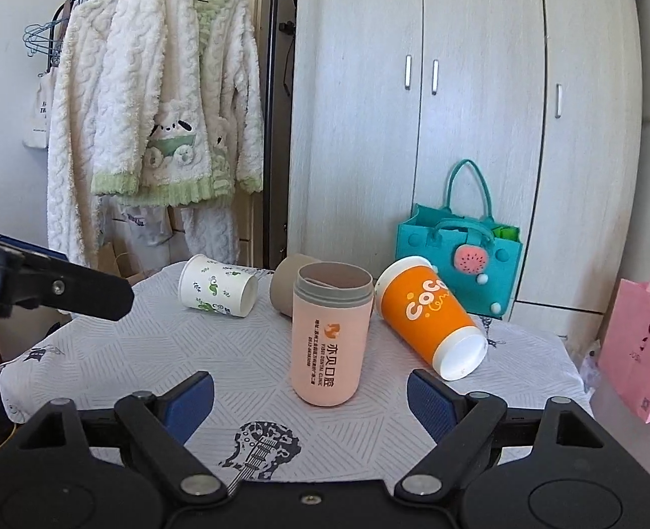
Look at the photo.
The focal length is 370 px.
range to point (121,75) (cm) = 62.2
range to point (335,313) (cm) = 26.9
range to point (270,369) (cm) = 35.6
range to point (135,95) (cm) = 64.8
